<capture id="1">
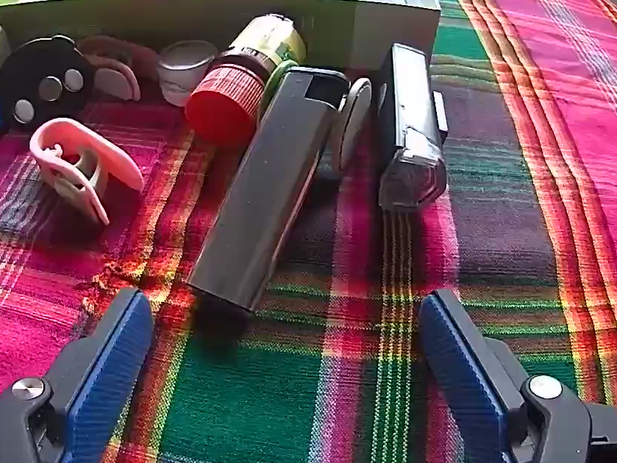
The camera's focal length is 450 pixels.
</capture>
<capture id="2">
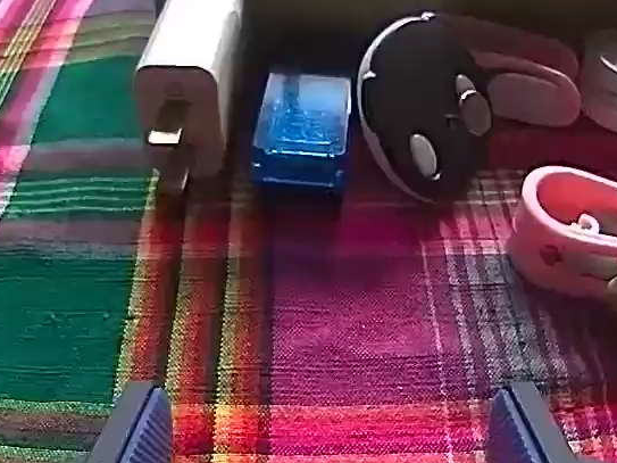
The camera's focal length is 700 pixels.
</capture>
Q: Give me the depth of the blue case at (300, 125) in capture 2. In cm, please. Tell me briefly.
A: Around 15.8cm.
